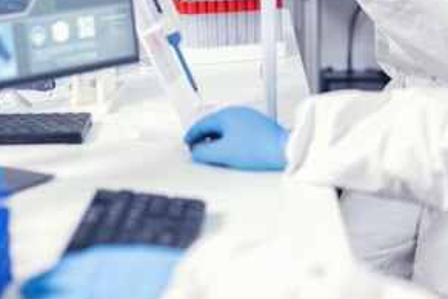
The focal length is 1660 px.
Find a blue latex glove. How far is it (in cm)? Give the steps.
Pixel: (239, 141)
Edges: (187, 134), (285, 145)
Apparent size = √((285 - 187)² + (145 - 134)²) = 99 px
Real size ≈ 16.1 cm
Distance from the camera = focal length × real size / apparent size = 1660 × 16.1 / 99 = 270.0 cm
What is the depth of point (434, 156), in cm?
258.6
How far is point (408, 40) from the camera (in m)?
3.666
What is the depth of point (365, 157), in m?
2.626
